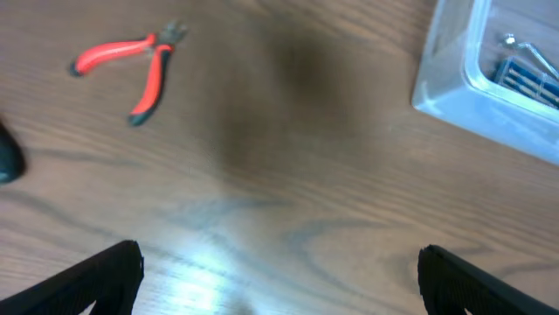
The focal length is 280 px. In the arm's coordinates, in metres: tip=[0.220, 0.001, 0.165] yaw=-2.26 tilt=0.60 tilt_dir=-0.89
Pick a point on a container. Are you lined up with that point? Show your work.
Container: at (460, 93)
Going straight down, the gripper lands at: (254, 218)
Offset right in the picture ≈ 0.156 m
Offset up in the picture ≈ 0.103 m
Picture right, in the arm's axes = (cos(yaw), sin(yaw)) = (cos(-2.26), sin(-2.26)) = (-0.636, -0.772)
Picture up, in the arm's axes = (-sin(yaw), cos(yaw)) = (0.772, -0.636)
Move = offset right × picture right + offset up × picture up = 0.156 × (-0.636, -0.772) + 0.103 × (0.772, -0.636) = (-0.020, -0.186) m
Goal = tip + move = (0.220, 0.001) + (-0.020, -0.186) = (0.200, -0.185) m
Length of the move = √((-0.020)² + (-0.186)²) = 0.187 m
Lined up (within 0.02 m)? 0.187 ≥ 0.02, so no
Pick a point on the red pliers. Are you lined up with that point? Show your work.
Red pliers: at (158, 43)
Going straight down, the gripper lands at: (254, 218)
Offset right in the picture ≈ -0.097 m
Offset up in the picture ≈ 0.165 m
Picture right, in the arm's axes = (cos(yaw), sin(yaw)) = (cos(-2.26), sin(-2.26)) = (-0.636, -0.772)
Picture up, in the arm's axes = (-sin(yaw), cos(yaw)) = (0.772, -0.636)
Move = offset right × picture right + offset up × picture up = -0.097 × (-0.636, -0.772) + 0.165 × (0.772, -0.636) = (0.189, -0.030) m
Goal = tip + move = (0.220, 0.001) + (0.189, -0.030) = (0.409, -0.029) m
Length of the move = √(0.189² + (-0.030)²) = 0.191 m
Lined up (within 0.02 m)? 0.191 ≥ 0.02, so no
